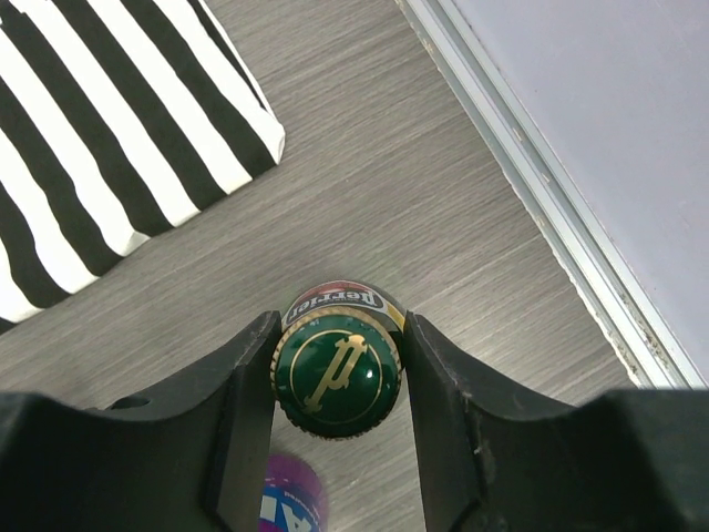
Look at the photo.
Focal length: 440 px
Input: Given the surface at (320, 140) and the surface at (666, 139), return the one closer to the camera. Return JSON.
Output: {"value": "surface at (666, 139)"}
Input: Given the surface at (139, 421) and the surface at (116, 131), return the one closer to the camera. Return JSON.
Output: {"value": "surface at (139, 421)"}
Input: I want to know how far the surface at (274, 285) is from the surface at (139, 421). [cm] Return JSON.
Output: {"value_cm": 22.4}
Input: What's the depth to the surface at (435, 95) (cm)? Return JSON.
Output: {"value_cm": 29.4}
